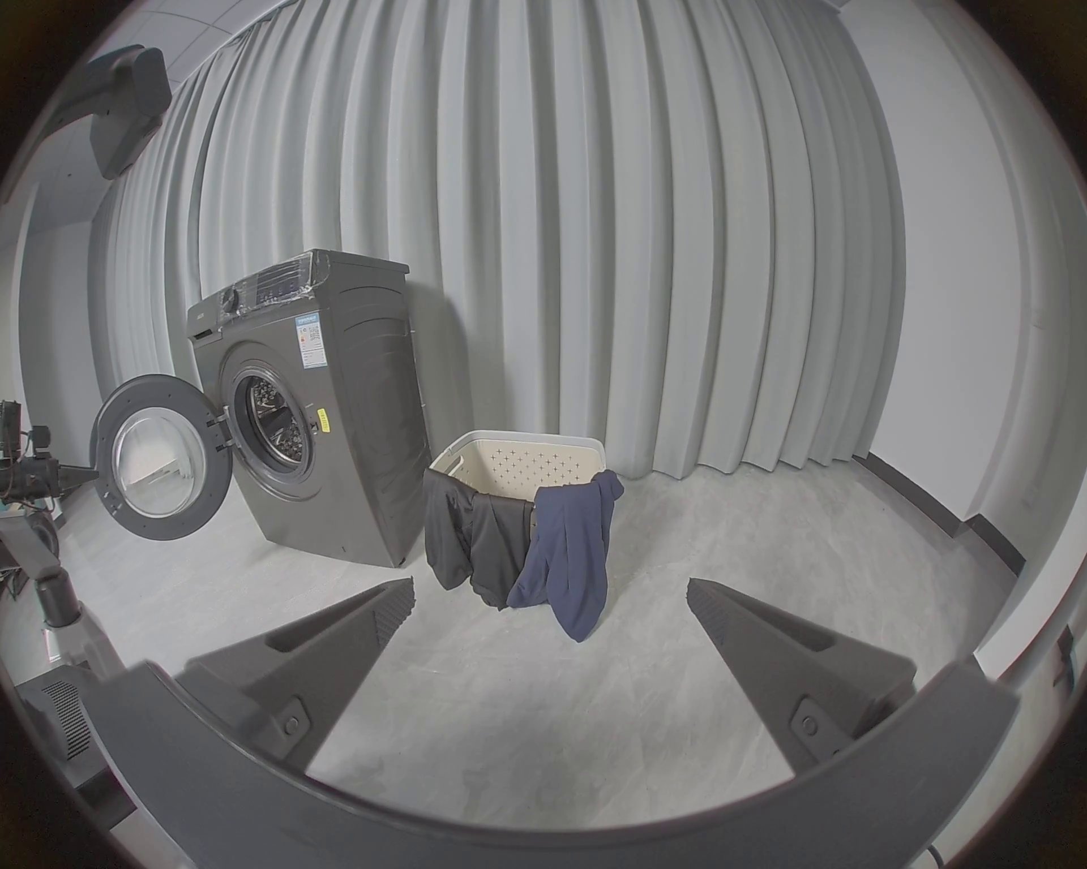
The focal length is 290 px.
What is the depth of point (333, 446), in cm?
59.0
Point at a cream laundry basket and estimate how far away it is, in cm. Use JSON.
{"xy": [496, 463], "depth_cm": 83.7}
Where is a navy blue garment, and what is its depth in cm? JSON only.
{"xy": [564, 575], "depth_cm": 55.1}
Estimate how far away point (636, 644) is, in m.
0.563
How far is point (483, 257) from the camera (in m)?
0.869
